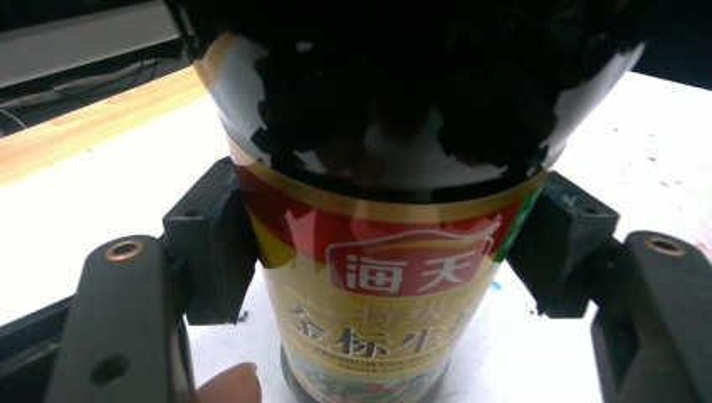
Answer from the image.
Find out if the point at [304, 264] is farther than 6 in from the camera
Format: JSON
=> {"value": false}
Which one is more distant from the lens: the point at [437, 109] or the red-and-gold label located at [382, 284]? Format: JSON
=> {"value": "red-and-gold label located at [382, 284]"}
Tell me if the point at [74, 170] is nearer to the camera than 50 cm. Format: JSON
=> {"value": true}
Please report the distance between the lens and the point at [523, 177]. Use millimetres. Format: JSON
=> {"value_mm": 62}
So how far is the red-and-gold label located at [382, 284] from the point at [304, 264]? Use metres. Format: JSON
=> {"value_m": 0.017}
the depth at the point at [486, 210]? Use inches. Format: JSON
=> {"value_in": 2.5}
